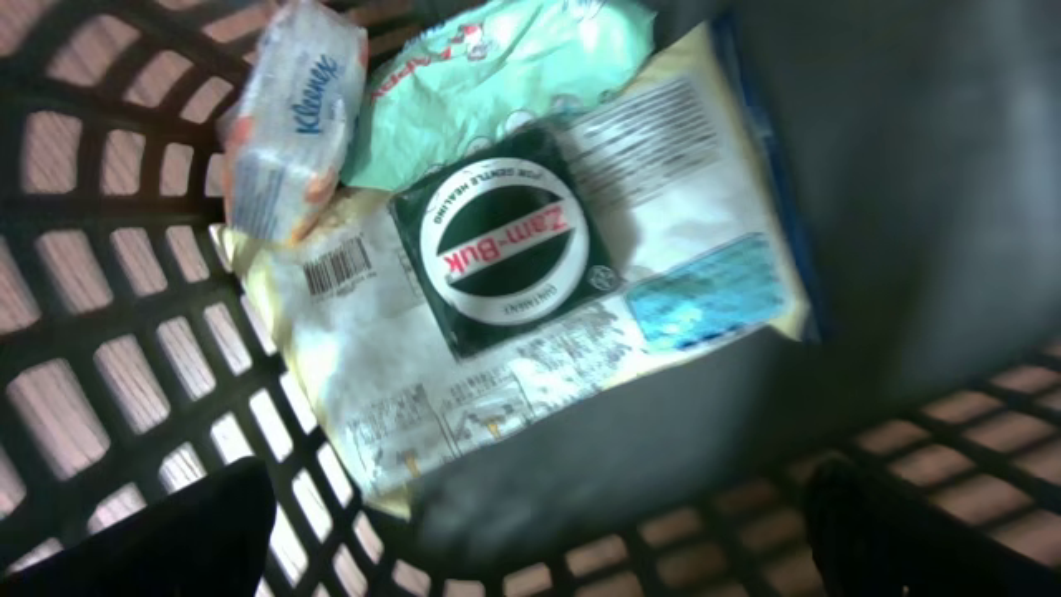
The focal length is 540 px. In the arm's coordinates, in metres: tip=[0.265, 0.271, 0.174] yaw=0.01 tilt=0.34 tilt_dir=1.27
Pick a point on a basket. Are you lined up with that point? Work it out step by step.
Basket: pixel (153, 395)
Going straight down, the gripper lands at: (500, 355)
Offset right in the image ~ -0.098 m
Offset up in the image ~ 0.000 m
Image right, in the arm's axes = (cos(yaw), sin(yaw)) = (cos(0.01), sin(0.01)) = (1.000, 0.010)
Image up, in the arm's axes = (-sin(yaw), cos(yaw)) = (-0.010, 1.000)
Move = offset right * image right + offset up * image up = -0.098 * (1.000, 0.010) + 0.000 * (-0.010, 1.000) = (-0.098, -0.001) m
Target = tip + move = (0.265, 0.271) + (-0.098, -0.001) = (0.167, 0.270) m
Length of the move = sqrt((-0.098)**2 + (-0.001)**2) = 0.098 m
Lined up (within 0.02 m)? 0.098 >= 0.02, so no
